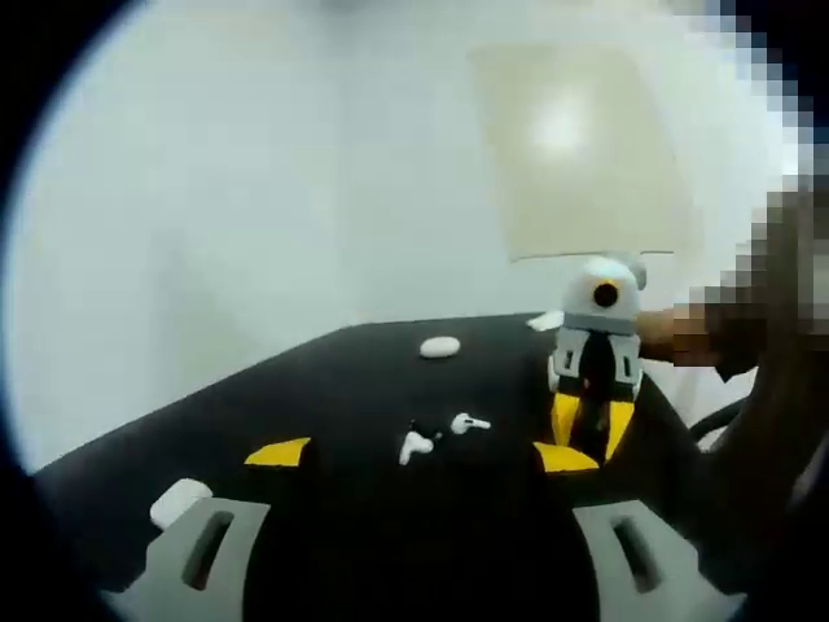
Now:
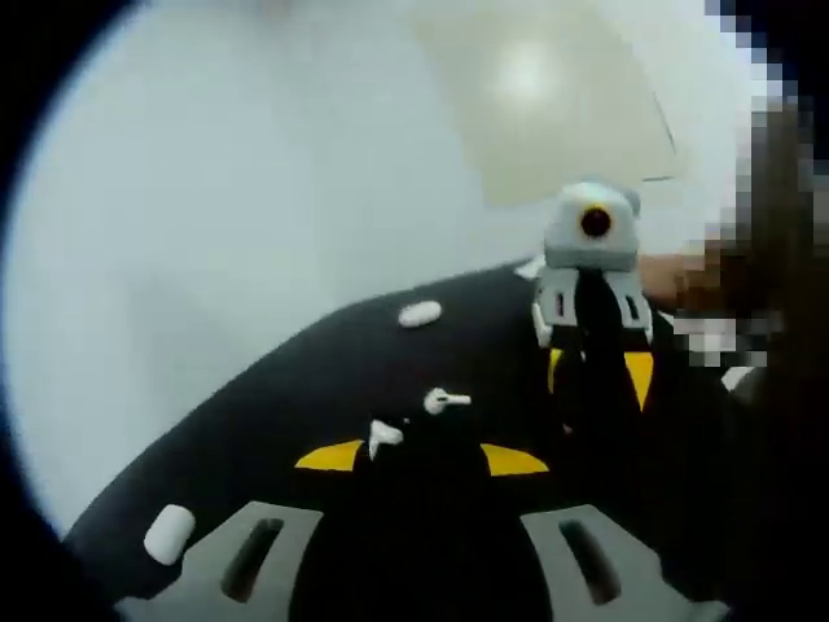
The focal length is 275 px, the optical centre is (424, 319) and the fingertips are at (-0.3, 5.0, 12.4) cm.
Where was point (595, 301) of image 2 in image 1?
[597, 358]
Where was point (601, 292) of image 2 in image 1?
[604, 351]
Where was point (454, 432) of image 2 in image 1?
[479, 448]
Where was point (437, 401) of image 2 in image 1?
[464, 422]
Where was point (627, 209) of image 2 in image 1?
[633, 284]
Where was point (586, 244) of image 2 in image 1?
[596, 311]
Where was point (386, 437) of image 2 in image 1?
[419, 446]
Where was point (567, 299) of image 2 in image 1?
[575, 356]
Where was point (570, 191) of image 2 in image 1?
[588, 266]
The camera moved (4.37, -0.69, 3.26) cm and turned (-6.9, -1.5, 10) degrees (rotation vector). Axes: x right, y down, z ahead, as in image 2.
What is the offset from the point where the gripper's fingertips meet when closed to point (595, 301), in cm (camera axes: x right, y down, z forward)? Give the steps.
In image 1: (597, 358)
Lens distortion: too large to triangulate
Depth: about 17.1 cm
Right of the camera: about 12.4 cm
Down from the camera: about -1.3 cm
Offset = (right, down, depth) - fingertips = (12.4, -1.3, 17.1) - (-0.3, 5.0, 12.4) = (12.7, -6.3, 4.7) cm
Would closing now pinch that exact spot? no
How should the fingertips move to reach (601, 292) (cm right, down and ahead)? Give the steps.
In image 1: (604, 351)
Lens distortion: too large to triangulate
Depth: about 17.0 cm
Right of the camera: about 13.0 cm
Down from the camera: about -2.0 cm
Offset = (right, down, depth) - fingertips = (13.0, -2.0, 17.0) - (-0.3, 5.0, 12.4) = (13.3, -7.0, 4.6) cm
Would closing now pinch that exact spot? no
